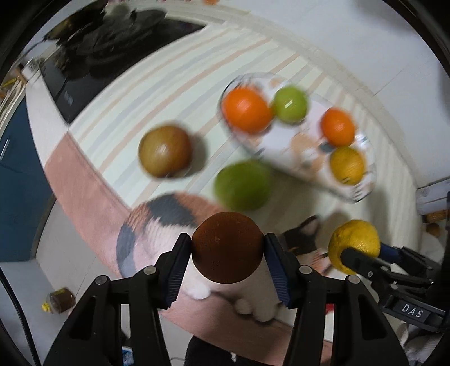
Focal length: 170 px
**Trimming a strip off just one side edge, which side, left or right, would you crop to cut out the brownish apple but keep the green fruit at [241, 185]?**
left

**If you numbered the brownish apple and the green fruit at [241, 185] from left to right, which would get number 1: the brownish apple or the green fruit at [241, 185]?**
the brownish apple

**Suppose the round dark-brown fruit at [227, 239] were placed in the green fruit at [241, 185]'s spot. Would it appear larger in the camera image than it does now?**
no

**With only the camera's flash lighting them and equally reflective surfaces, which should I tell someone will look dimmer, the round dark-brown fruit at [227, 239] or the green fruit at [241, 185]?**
the green fruit

